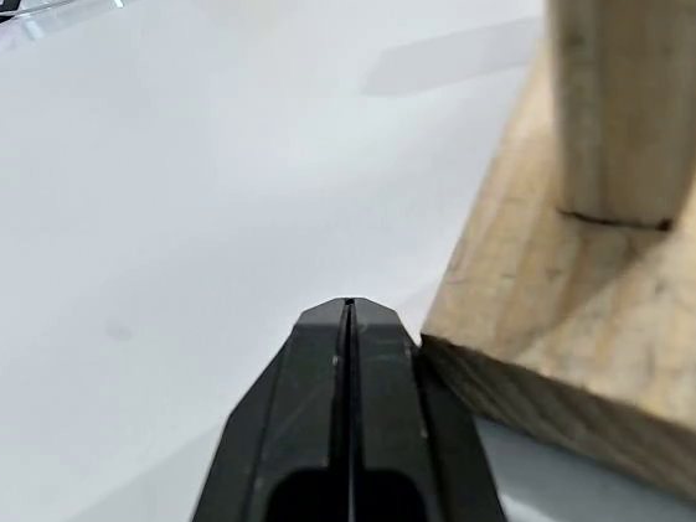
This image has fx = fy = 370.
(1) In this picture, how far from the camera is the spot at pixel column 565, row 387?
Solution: Around 2.4 inches.
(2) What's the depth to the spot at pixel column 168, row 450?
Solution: Around 3.2 inches.
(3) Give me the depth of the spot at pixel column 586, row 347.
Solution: Around 2.4 inches.
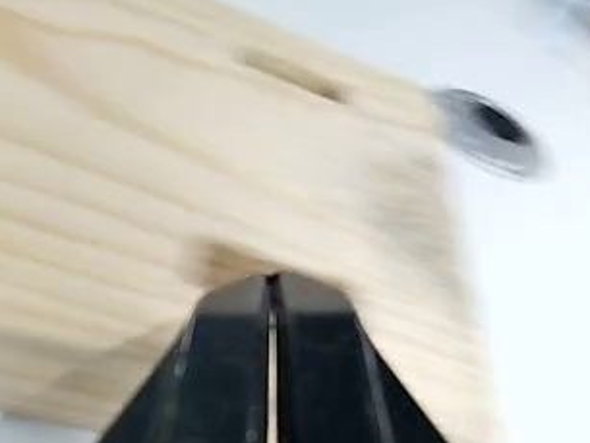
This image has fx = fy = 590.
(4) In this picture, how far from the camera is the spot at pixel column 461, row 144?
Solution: Around 10.2 inches.
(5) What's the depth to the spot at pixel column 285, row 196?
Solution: Around 5.8 inches.
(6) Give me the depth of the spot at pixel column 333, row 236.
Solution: Around 5.5 inches.
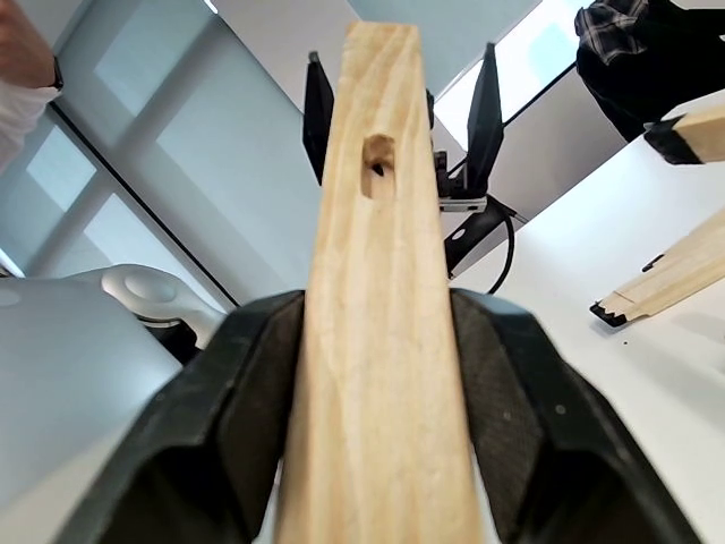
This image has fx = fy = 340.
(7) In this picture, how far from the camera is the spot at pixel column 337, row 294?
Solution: Around 3.4 inches.
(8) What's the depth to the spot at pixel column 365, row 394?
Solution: Around 2.9 inches.
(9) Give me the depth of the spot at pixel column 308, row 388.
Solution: Around 2.9 inches.
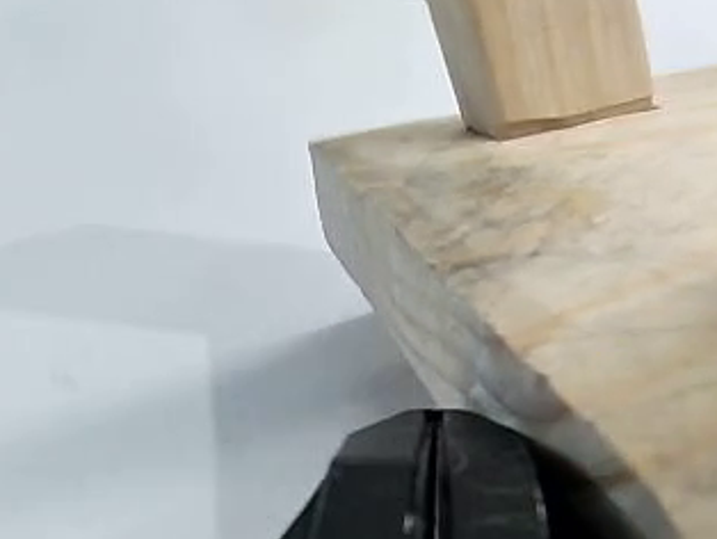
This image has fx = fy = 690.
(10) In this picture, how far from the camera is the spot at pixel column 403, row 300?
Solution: Around 4.7 inches.
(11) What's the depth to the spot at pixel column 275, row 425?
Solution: Around 6.0 inches.
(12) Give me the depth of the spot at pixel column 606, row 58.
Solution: Around 5.3 inches.
